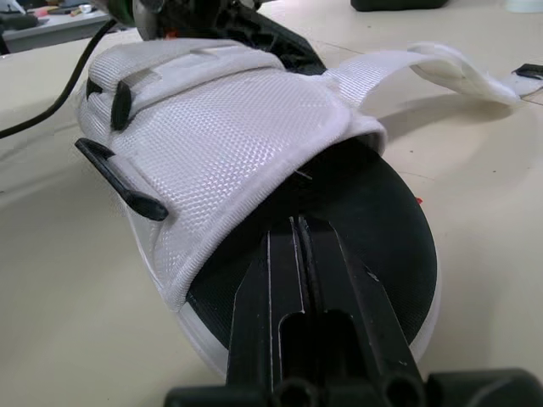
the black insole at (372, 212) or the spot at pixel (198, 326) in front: the spot at pixel (198, 326)
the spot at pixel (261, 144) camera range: 98 mm
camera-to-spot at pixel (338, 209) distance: 112 mm
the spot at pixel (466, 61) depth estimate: 175 mm
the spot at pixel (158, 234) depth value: 96 mm
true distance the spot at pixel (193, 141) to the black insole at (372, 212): 63 mm
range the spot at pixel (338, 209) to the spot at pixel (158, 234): 58 mm
